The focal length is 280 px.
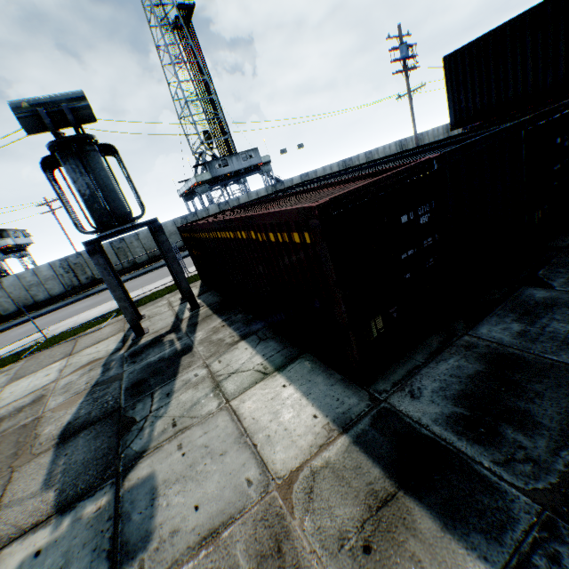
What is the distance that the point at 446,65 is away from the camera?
1234 cm

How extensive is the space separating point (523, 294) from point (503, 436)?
342 cm

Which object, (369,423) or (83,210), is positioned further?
(83,210)

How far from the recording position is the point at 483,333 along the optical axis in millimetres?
4883

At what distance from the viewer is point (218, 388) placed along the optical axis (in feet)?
19.3

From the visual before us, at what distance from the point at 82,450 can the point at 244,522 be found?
405cm

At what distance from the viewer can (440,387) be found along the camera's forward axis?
4.16 m

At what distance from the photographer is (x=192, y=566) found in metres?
3.07

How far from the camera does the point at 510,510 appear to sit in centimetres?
266

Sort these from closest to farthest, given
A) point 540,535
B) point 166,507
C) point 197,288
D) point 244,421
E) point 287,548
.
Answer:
point 540,535 → point 287,548 → point 166,507 → point 244,421 → point 197,288

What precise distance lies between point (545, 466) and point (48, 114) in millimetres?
11851

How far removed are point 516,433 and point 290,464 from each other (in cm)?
273

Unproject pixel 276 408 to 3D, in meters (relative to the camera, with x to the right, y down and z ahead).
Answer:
(-0.13, 2.10, 4.83)

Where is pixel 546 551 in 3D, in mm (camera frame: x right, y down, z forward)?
(2166, 2210, 2354)

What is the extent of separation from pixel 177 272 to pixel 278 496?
8.73m

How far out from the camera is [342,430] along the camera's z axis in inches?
158

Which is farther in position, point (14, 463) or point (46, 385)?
point (46, 385)

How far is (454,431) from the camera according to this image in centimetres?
350

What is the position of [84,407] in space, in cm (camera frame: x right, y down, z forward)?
(-488, 300, 693)

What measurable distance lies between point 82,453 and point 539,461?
23.1ft

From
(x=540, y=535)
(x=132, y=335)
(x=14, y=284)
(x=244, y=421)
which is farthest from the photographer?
(x=14, y=284)

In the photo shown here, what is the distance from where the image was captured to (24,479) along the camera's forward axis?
5227 millimetres

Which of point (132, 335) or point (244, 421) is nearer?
point (244, 421)
